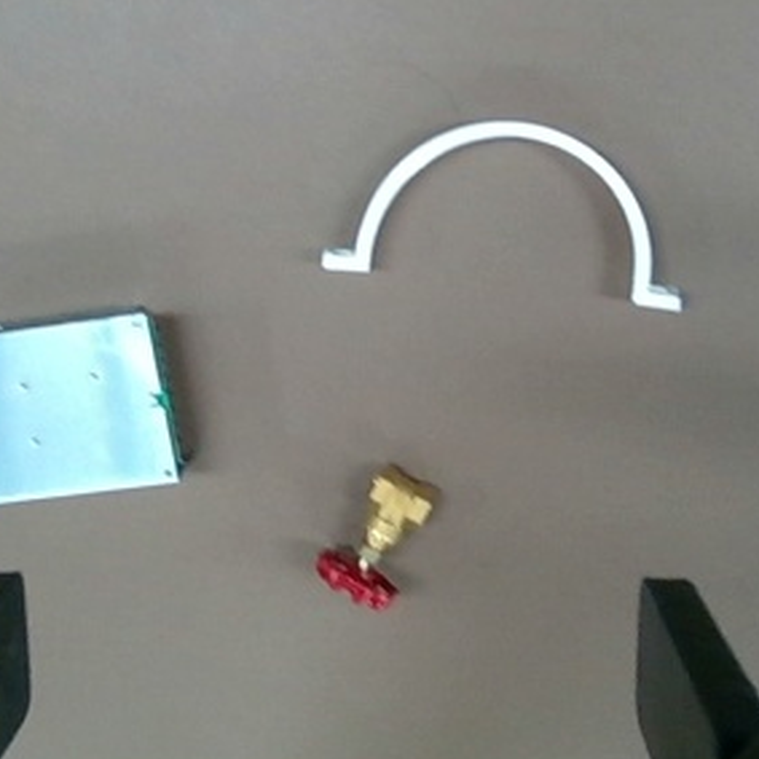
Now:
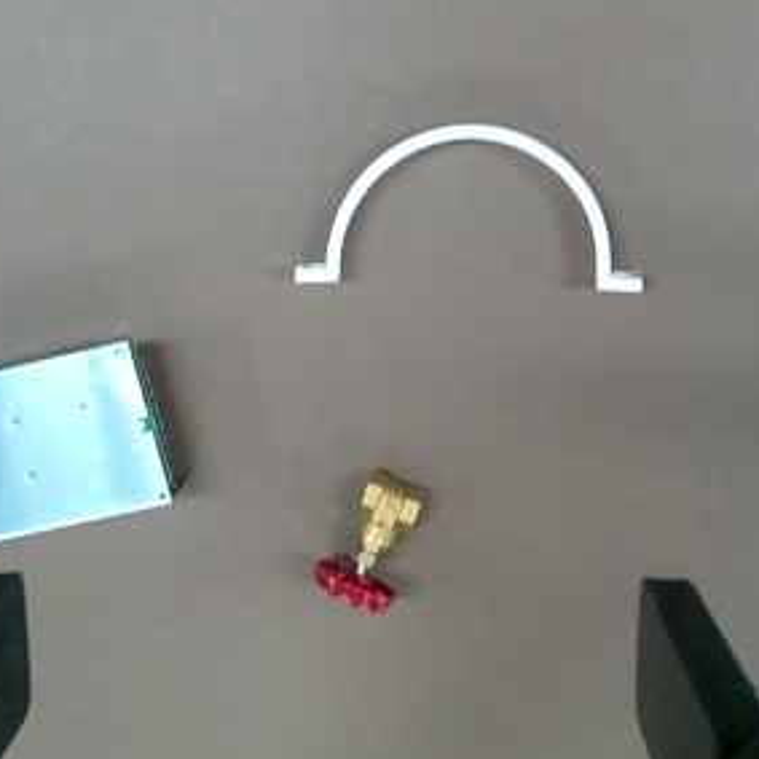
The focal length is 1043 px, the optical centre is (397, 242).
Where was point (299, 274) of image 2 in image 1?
[326, 260]
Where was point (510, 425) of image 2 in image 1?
[530, 432]
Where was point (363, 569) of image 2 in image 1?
[366, 564]
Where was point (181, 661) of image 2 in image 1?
[172, 638]
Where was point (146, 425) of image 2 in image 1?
[157, 400]
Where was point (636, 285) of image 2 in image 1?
[674, 302]
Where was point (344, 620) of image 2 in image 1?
[344, 614]
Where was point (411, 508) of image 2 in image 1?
[420, 506]
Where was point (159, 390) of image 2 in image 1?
[173, 365]
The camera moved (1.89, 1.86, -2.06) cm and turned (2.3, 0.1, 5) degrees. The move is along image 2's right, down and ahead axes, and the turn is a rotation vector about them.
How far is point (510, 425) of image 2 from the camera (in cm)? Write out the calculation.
Match in image 1: (530, 432)
Lens distortion: small
With the camera's turn undone = (530, 432) rotated by (-2.3, -0.1, -5) degrees = (547, 463)
Disparity in y = 463 − 425 = 38 px
Pixels from centre = 463 − 242 = 221 px
Depth = (focal length × move down − pixels from centre × move ahead) ÷ disparity = (1043 × 1.86 − 221 × (-2.06)) ÷ 38 = (1939.98 − (-455.26)) ÷ 38 = 2395.24 ÷ 38 = 63.0 cm
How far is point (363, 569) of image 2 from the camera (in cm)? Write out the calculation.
Match in image 1: (366, 564)
Lens distortion: small
With the camera's turn undone = (366, 564) rotated by (-2.3, -0.1, -5) degrees = (394, 612)
Disparity in y = 612 − 569 = 43 px
Pixels from centre = 612 − 242 = 370 px
Depth = (focal length × move down − pixels from centre × move ahead) ÷ disparity = (1043 × 1.86 − 370 × (-2.06)) ÷ 43 = (1939.98 − (-762.2)) ÷ 43 = 2702.18 ÷ 43 = 62.8 cm
